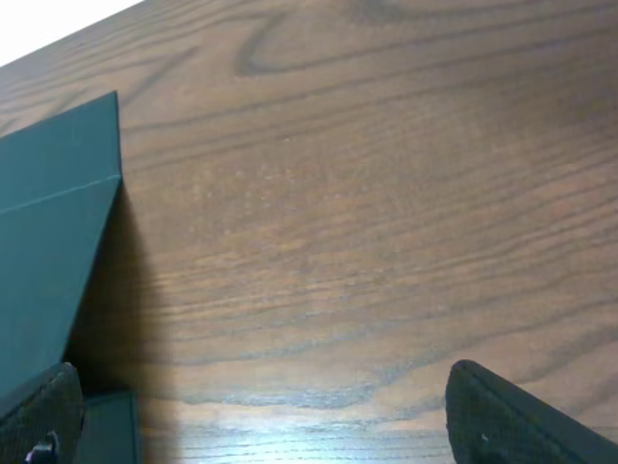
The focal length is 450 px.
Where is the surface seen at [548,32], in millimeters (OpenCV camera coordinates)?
(135, -114, 271)

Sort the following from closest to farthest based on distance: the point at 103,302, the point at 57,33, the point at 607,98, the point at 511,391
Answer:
the point at 511,391 < the point at 607,98 < the point at 103,302 < the point at 57,33

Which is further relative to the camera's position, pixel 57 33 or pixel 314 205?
pixel 57 33

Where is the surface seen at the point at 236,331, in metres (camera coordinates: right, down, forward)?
(-0.050, 0.067, 0.299)

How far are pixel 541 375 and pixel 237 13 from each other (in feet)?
1.027

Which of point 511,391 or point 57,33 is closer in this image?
point 511,391

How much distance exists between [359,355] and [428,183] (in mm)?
111

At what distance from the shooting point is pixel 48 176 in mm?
370

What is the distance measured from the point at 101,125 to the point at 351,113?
214 millimetres

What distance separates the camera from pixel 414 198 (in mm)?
278

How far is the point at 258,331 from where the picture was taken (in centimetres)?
29.4

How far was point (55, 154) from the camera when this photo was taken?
0.372m

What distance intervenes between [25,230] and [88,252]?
0.095 meters

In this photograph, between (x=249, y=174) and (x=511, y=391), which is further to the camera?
(x=249, y=174)

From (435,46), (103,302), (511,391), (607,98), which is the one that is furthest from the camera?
(103,302)

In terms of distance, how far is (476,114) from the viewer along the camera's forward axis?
27.5 centimetres

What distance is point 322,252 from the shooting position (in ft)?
0.950

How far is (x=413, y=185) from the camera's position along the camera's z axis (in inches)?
11.01

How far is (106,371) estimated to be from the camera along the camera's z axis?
0.324 metres

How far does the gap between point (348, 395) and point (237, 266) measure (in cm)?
11.0

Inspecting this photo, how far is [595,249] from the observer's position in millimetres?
247

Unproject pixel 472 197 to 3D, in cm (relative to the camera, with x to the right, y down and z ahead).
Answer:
(9.3, -2.0, 26.9)

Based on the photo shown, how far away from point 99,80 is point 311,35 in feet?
0.630
